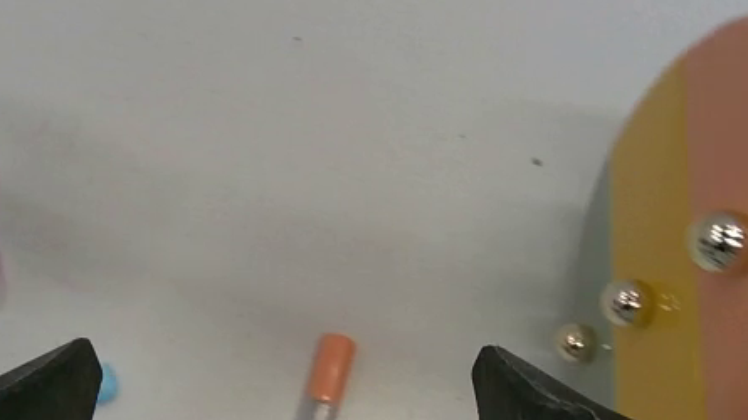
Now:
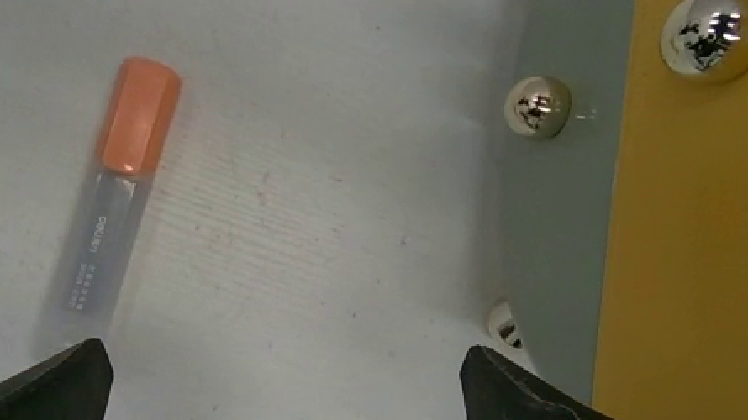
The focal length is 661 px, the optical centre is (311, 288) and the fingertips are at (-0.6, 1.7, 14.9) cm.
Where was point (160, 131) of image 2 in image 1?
[344, 374]
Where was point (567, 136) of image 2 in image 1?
[597, 360]
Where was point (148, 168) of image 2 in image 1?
[337, 397]
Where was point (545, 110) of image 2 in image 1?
[580, 345]
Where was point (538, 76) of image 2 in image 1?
[574, 323]
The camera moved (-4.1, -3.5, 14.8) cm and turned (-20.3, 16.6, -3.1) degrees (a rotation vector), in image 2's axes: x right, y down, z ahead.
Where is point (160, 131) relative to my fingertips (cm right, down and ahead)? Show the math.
Match in image 1: (344, 374)
Lens distortion: small
Corrected for the turn = (344, 374) rotated by (20.3, -16.6, 3.1) degrees = (148, 130)
Disparity in x = 148 − 160 = -12 px
Pixels from centre = 148 − 311 = -163 px
Depth = (focal length × move right − pixels from centre × move ahead) ÷ disparity = (661 × (-4.1) − (-163) × 14.8) ÷ (-12) = (-2710.1 − (-2412.4)) ÷ (-12) = -297.7 ÷ (-12) = 24.8 cm
Right of the camera = (x − centre x) × depth ÷ focal length = (160 − 311) × 24.8 ÷ 661 = -5.7 cm
Down from the camera = (y − centre y) × depth ÷ focal length = (131 − 288) × 24.8 ÷ 661 = -5.9 cm
Offset = (right, down, depth) − fingertips = (-5.7, -5.9, 24.8) − (-0.6, 1.7, 14.9) = (-5.1, -7.6, 9.9) cm
Between the fingers? no
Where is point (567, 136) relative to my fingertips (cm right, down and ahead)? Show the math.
Match in image 1: (597, 360)
Lens distortion: small
Corrected for the turn = (597, 360) rotated by (20.3, -16.6, 3.1) degrees = (394, 134)
Disparity in x = 394 − 567 = -173 px
Pixels from centre = 394 − 311 = 83 px
Depth = (focal length × move right − pixels from centre × move ahead) ÷ disparity = (661 × (-4.1) − 83 × 14.8) ÷ (-173) = (-2710.1 − 1228.4) ÷ (-173) = -3938.5 ÷ (-173) = 22.8 cm
Right of the camera = (x − centre x) × depth ÷ focal length = (567 − 311) × 22.8 ÷ 661 = 8.8 cm
Down from the camera = (y − centre y) × depth ÷ focal length = (136 − 288) × 22.8 ÷ 661 = -5.2 cm
Offset = (right, down, depth) − fingertips = (8.8, -5.2, 22.8) − (-0.6, 1.7, 14.9) = (9.4, -6.9, 7.9) cm
Between the fingers? no
